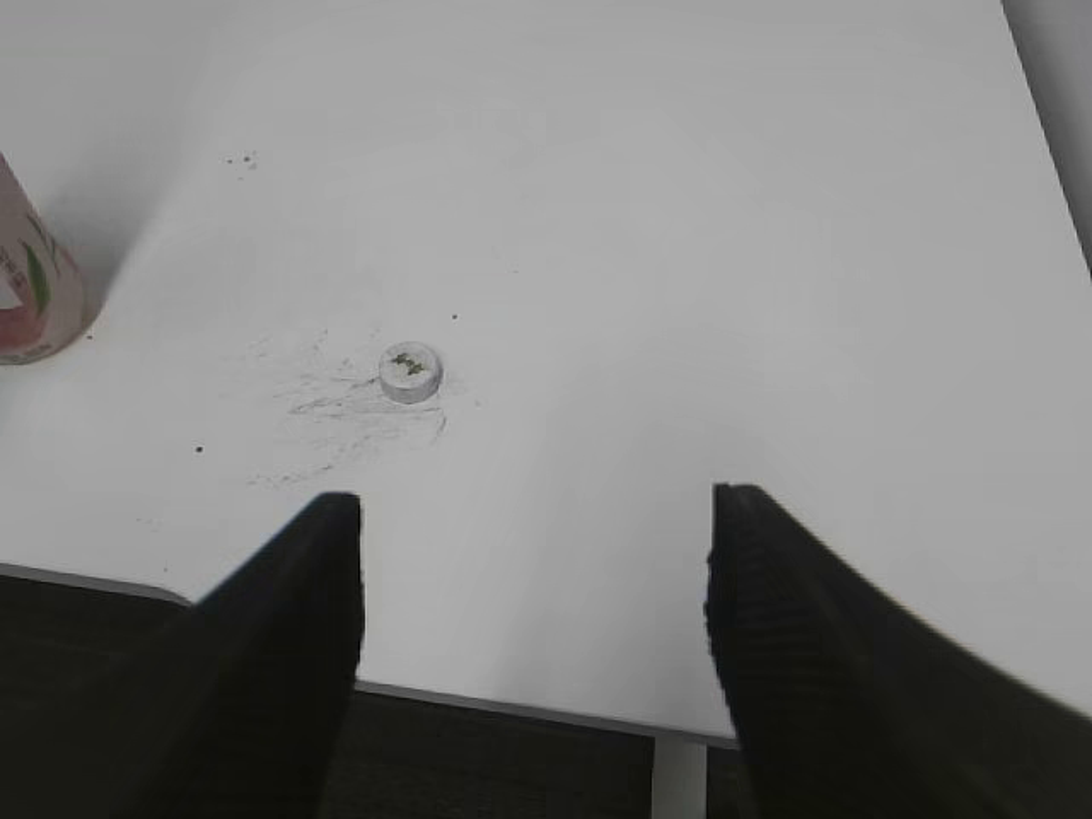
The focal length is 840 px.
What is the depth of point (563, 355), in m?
0.43
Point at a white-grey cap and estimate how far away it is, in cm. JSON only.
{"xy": [412, 371], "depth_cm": 40.4}
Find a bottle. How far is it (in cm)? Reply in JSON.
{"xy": [40, 273], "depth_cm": 38.7}
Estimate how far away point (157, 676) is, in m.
0.07
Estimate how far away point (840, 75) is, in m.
0.57
